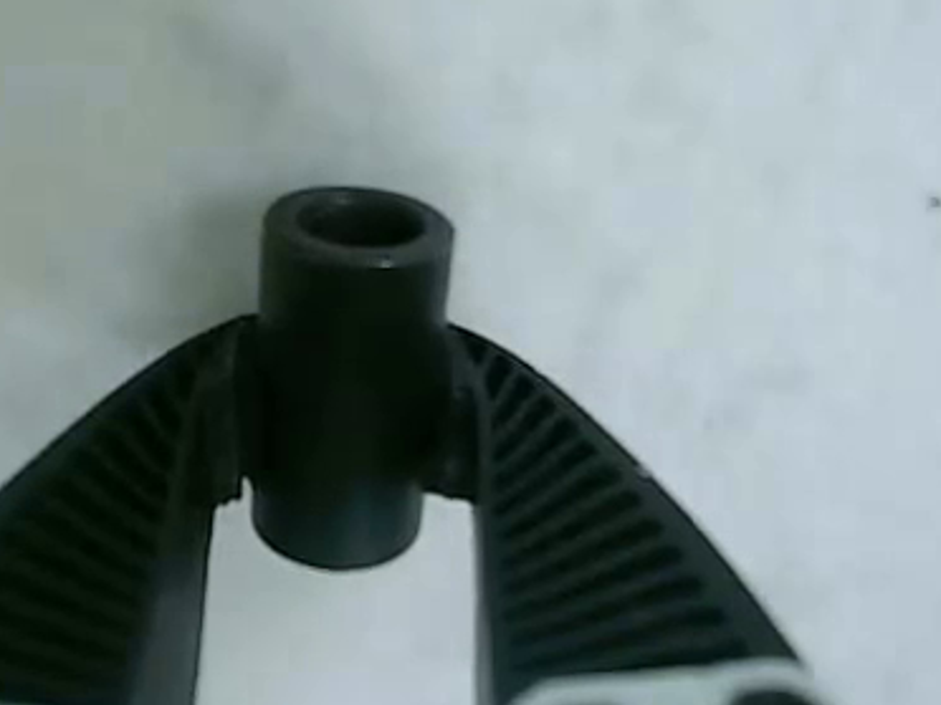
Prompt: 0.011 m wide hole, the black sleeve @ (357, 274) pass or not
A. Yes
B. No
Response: B

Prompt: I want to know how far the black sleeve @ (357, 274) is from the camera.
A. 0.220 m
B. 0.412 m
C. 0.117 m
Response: C

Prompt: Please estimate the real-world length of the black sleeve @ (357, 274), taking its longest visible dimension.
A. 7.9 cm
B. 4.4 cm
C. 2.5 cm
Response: B

